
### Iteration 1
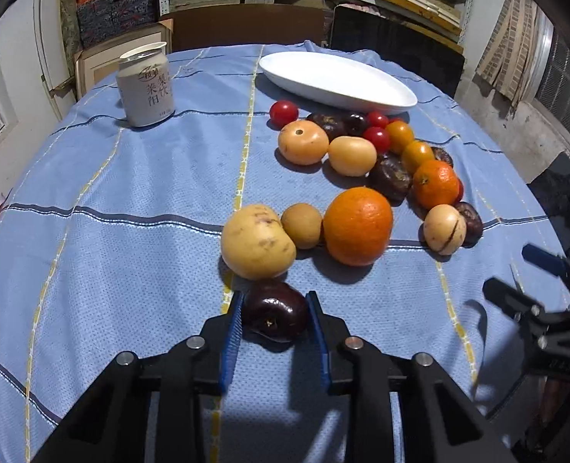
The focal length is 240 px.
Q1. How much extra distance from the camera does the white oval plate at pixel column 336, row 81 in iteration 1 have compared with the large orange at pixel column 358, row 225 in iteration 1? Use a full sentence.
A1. Depth-wise, the white oval plate at pixel column 336, row 81 in iteration 1 exceeds the large orange at pixel column 358, row 225 in iteration 1 by 227 millimetres.


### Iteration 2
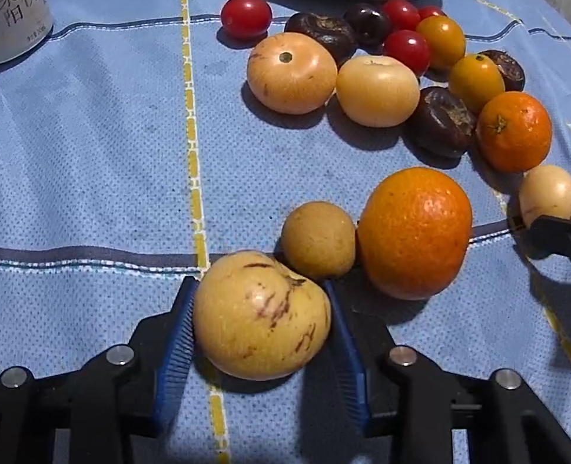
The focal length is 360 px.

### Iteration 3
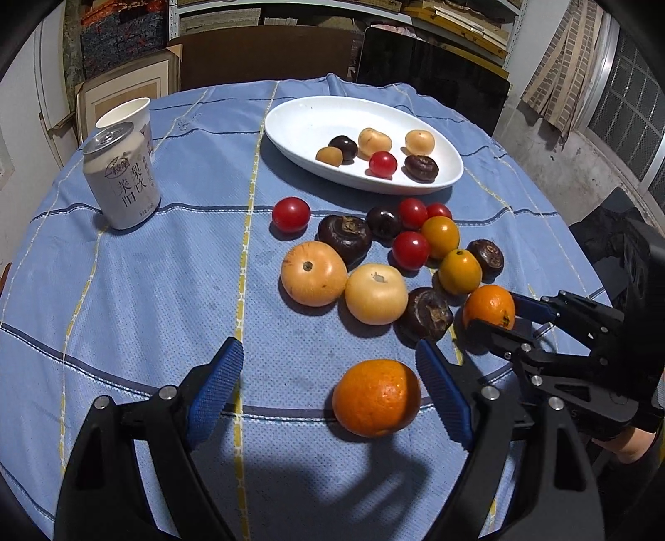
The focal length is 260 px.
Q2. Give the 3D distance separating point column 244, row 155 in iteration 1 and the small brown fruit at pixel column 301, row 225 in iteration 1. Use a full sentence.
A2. In the real scene, point column 244, row 155 in iteration 1 and the small brown fruit at pixel column 301, row 225 in iteration 1 are separated by 102 millimetres, point to point.


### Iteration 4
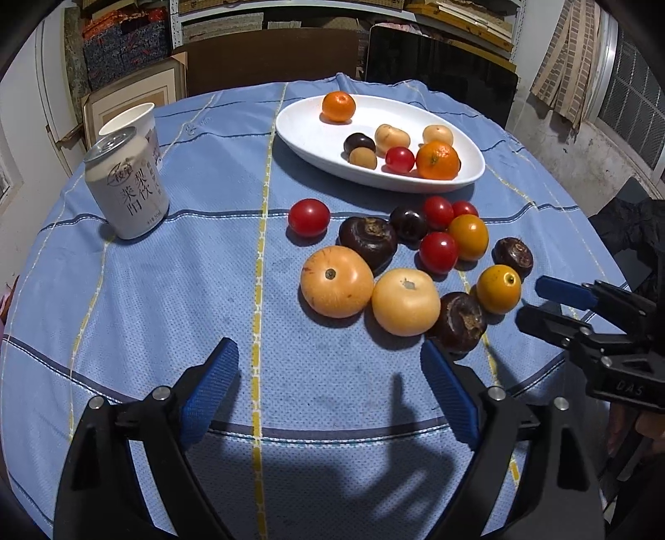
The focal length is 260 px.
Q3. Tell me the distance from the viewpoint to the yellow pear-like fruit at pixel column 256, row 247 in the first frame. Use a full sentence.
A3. The distance from the camera to the yellow pear-like fruit at pixel column 256, row 247 in the first frame is 111 millimetres.

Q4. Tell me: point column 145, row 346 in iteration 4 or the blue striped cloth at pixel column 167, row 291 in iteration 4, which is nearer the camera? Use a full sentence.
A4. Depth-wise, of point column 145, row 346 in iteration 4 and the blue striped cloth at pixel column 167, row 291 in iteration 4, the nearer is point column 145, row 346 in iteration 4.

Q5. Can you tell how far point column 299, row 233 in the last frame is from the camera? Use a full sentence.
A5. The scene depth at point column 299, row 233 in the last frame is 181 millimetres.

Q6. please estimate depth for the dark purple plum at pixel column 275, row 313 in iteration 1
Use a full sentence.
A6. The z-distance from the camera to the dark purple plum at pixel column 275, row 313 in iteration 1 is 103 millimetres.

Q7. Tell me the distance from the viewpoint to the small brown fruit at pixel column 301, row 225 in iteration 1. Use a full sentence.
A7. The image puts the small brown fruit at pixel column 301, row 225 in iteration 1 at a depth of 137 millimetres.

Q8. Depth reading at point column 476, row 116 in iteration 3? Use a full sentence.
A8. The z-distance from the camera to point column 476, row 116 in iteration 3 is 1171 millimetres.

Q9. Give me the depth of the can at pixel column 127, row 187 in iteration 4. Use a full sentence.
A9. The distance from the camera to the can at pixel column 127, row 187 in iteration 4 comes out to 145 millimetres.

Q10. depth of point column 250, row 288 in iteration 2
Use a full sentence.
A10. Relative to the camera, point column 250, row 288 in iteration 2 sits at a depth of 93 millimetres.

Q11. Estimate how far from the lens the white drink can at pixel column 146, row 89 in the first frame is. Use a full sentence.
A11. Seen from the camera, the white drink can at pixel column 146, row 89 in the first frame lies at a depth of 187 millimetres.

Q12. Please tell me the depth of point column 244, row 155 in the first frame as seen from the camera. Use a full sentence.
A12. In camera coordinates, point column 244, row 155 in the first frame has a depth of 202 millimetres.

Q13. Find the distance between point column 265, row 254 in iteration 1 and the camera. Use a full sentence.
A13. The range from the camera to point column 265, row 254 in iteration 1 is 112 millimetres.

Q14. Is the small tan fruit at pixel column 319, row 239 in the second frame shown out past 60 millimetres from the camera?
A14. Yes

